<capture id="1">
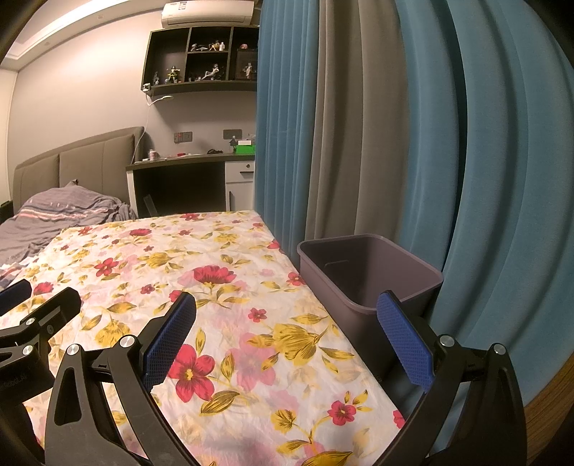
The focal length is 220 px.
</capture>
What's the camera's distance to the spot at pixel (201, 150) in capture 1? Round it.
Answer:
The camera is 179 centimeters from the spot at pixel (201, 150) in capture 1.
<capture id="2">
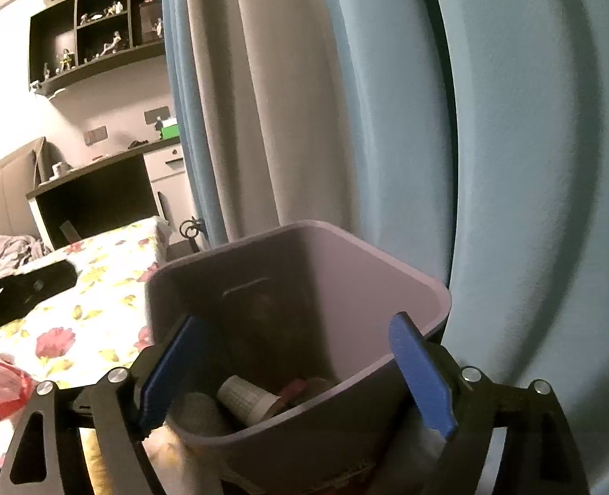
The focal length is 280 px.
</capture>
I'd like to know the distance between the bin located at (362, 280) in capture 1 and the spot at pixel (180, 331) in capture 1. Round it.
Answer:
Around 53 centimeters, point to point.
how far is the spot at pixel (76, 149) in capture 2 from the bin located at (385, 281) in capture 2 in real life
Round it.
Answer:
I'd say 203 centimeters.
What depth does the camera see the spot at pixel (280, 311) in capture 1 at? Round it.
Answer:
Around 32 centimeters.
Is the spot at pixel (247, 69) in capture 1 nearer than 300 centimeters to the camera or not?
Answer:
Yes.
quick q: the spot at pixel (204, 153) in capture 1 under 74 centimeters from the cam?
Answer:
No.
